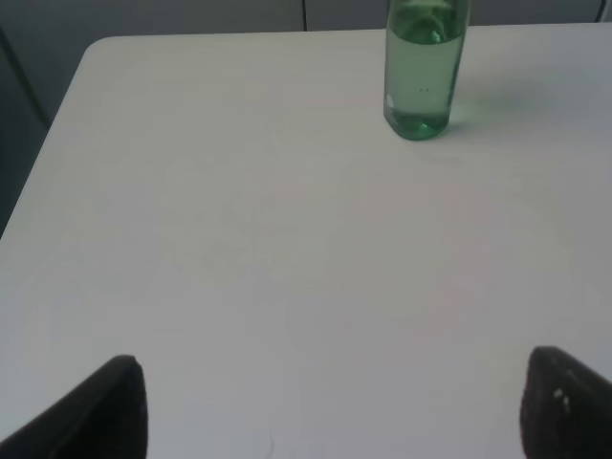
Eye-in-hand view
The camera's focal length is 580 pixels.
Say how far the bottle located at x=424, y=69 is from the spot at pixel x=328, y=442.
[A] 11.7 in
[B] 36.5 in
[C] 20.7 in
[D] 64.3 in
[A] 11.7 in

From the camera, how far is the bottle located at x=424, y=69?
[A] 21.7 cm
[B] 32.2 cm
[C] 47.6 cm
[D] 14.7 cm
[C] 47.6 cm

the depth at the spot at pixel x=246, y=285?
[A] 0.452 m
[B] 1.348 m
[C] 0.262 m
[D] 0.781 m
[A] 0.452 m

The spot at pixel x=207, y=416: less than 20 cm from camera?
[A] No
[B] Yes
[A] No

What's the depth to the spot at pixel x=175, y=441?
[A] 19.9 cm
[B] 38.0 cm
[B] 38.0 cm

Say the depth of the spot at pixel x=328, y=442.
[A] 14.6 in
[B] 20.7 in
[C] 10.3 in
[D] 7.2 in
[A] 14.6 in

